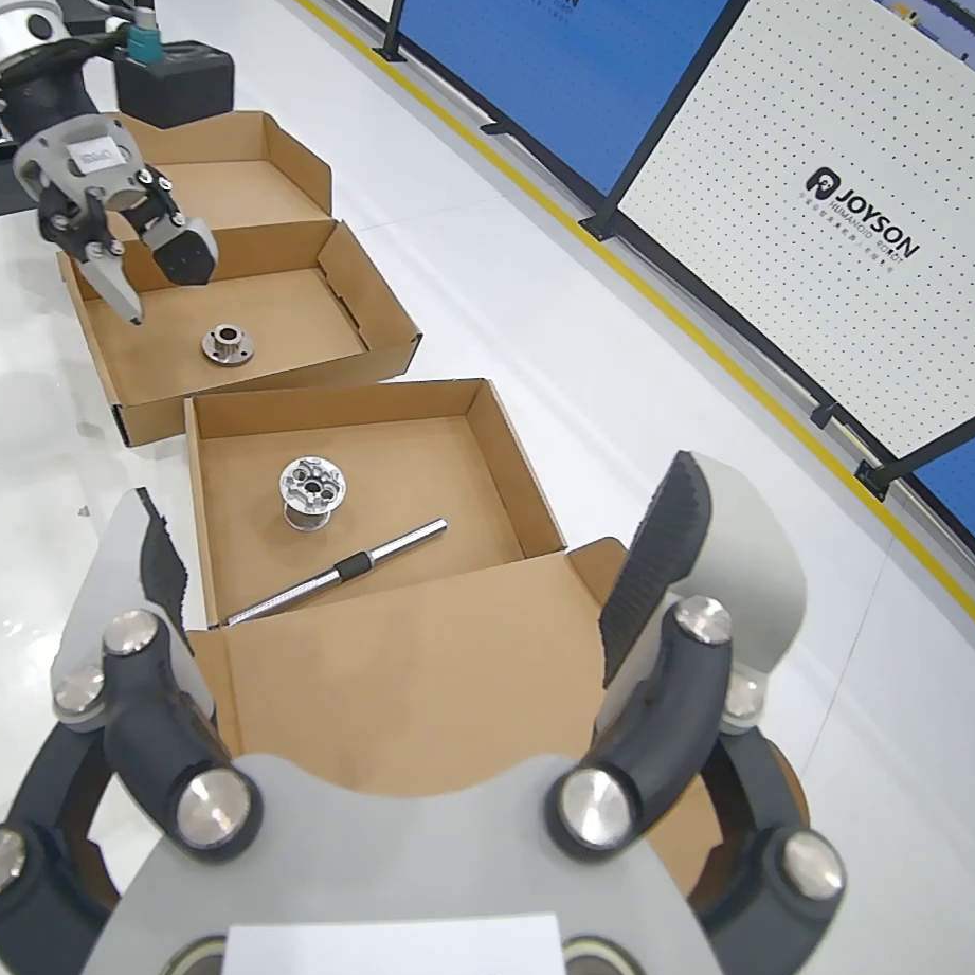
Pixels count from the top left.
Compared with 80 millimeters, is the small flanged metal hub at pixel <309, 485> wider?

no

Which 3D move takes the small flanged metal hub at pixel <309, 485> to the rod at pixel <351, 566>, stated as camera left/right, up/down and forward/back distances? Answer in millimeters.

39 right, 71 down, 6 back

